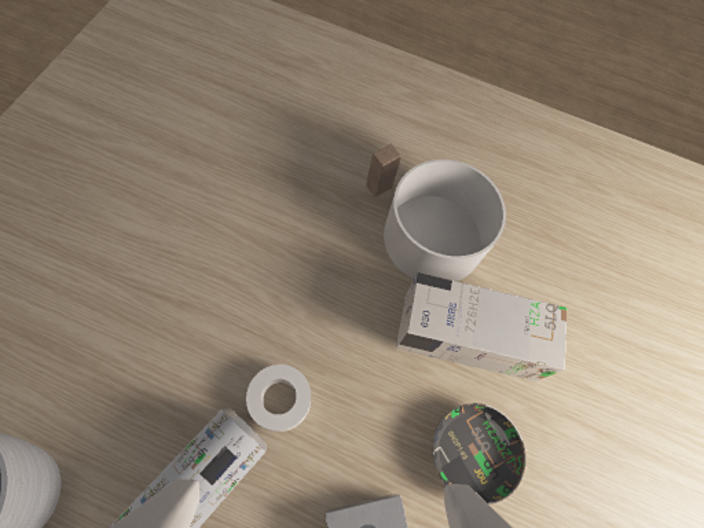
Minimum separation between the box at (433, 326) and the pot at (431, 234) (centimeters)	1.7 centimetres
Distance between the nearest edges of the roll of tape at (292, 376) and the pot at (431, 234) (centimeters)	15.3 centimetres
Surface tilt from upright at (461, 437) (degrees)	90 degrees
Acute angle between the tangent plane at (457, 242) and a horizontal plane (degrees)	0 degrees
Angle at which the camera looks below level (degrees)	66 degrees
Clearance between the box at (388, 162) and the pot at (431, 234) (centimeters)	2.1 centimetres
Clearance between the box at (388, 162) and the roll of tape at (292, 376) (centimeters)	21.5 centimetres
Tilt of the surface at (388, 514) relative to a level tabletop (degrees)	0 degrees
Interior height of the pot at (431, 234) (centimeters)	6.8 centimetres
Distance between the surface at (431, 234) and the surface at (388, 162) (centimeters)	9.6 centimetres
